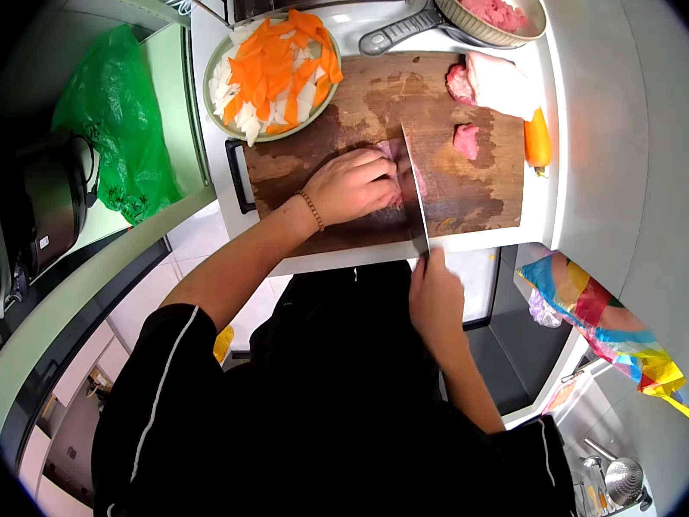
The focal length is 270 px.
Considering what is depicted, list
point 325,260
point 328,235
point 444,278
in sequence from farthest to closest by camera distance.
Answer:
1. point 325,260
2. point 328,235
3. point 444,278

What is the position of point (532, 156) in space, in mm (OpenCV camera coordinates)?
(308, -168, 333)

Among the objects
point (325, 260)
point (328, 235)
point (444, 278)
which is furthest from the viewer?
point (325, 260)

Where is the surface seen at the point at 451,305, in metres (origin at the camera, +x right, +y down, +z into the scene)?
(0.138, 0.061, 0.323)

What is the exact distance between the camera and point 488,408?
11.25 inches

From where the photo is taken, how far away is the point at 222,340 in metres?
1.463

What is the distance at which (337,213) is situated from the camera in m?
0.342

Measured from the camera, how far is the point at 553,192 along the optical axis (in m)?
0.368

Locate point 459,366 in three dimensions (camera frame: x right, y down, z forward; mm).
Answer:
(145, 138, 297)

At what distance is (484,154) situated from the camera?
0.349m

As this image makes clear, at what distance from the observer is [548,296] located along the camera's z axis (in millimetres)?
416

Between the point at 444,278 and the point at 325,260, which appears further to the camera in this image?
the point at 325,260

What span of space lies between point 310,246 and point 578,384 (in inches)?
49.23

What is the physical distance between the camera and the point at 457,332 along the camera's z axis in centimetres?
31.9

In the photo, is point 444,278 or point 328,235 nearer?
point 444,278

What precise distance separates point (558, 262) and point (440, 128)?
0.371 meters

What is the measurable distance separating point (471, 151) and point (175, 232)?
157.1 centimetres

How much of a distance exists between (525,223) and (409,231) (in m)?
0.277

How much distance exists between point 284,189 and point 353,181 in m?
0.122

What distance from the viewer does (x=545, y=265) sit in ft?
1.491

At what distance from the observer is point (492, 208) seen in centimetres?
39.3

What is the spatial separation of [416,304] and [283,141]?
29.2 centimetres
